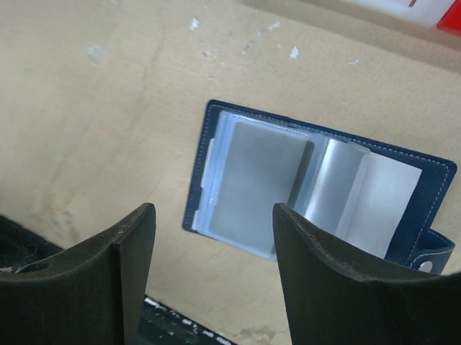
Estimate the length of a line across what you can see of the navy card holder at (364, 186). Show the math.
Physical size: about 15.5 cm
Edge pixels: (193, 167), (430, 224)
Size in pixels = sqrt((430 - 193)^2 + (224 - 167)^2) = 244 px
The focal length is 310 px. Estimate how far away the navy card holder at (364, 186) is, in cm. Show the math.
Distance = focal length * physical size / size in pixels = 310 * 15.5 / 244 = 19.7 cm
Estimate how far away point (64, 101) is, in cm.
25.7
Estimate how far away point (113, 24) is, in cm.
23.0
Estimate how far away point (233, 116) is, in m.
0.212
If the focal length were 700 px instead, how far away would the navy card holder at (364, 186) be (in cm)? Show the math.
Distance = focal length * physical size / size in pixels = 700 * 15.5 / 244 = 44.5 cm
